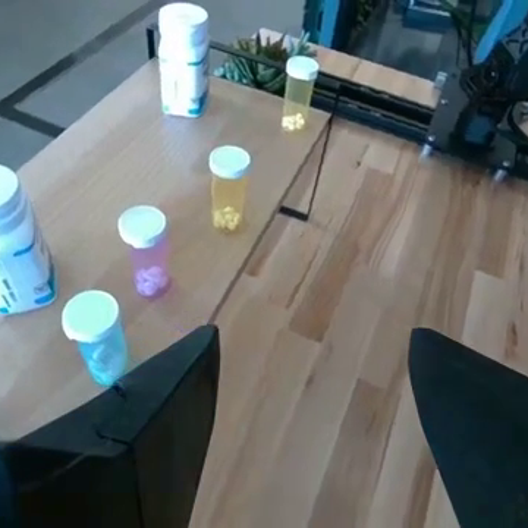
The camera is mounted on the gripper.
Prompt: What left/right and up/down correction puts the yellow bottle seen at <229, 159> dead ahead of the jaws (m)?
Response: 0.045 m to the left; 0.016 m up

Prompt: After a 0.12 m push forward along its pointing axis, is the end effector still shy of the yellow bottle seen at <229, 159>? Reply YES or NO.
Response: YES

